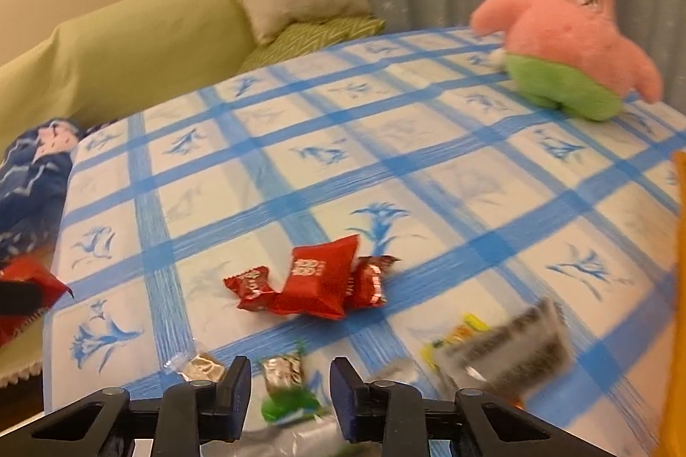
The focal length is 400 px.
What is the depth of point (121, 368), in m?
0.241
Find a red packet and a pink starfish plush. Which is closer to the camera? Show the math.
Red packet: at (315, 288), depth ~ 22.5 cm
Pink starfish plush: at (560, 28), depth ~ 28.9 cm
Compare the depths: 22.5 < 28.9
Closer: red packet
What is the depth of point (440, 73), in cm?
47.0
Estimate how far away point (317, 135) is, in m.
0.398
